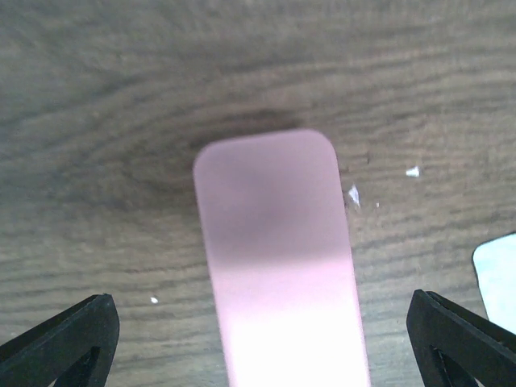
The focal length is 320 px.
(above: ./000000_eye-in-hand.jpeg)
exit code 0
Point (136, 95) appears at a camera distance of 17.4 centimetres.
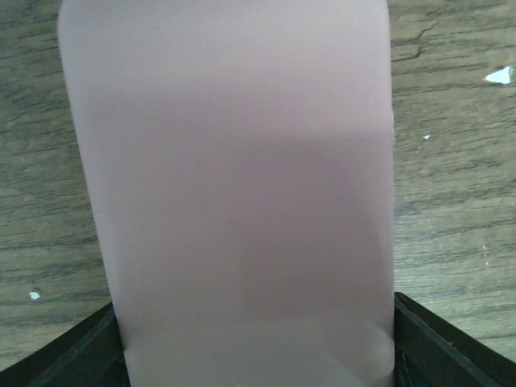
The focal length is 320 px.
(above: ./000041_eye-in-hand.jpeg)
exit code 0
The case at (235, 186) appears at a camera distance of 7.0 centimetres.
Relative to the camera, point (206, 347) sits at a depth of 7.7 centimetres.
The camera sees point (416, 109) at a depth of 9.7 centimetres.
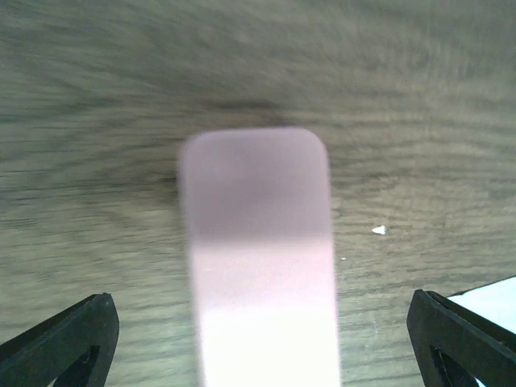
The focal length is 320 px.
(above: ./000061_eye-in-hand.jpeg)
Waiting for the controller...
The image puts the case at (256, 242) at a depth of 14.3 centimetres.
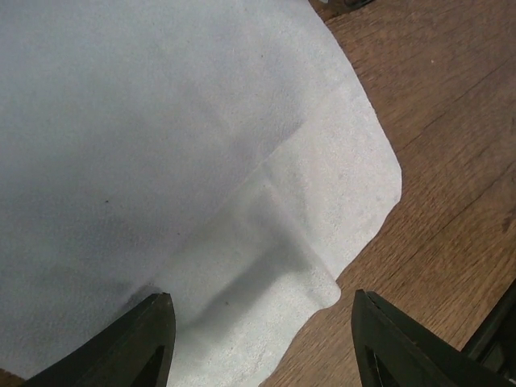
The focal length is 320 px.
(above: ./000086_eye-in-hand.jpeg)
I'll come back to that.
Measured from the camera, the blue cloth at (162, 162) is 9.1 centimetres away.
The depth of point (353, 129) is 12.5 centimetres.
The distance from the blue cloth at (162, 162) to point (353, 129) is 7.5 centimetres.
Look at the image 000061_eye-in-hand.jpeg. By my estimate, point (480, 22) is 19.8 centimetres from the camera.
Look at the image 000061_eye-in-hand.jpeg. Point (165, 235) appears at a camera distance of 16.6 centimetres.
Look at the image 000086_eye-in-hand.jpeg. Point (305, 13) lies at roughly 10.8 centimetres from the camera.
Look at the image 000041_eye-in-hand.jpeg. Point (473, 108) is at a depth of 9.8 centimetres.
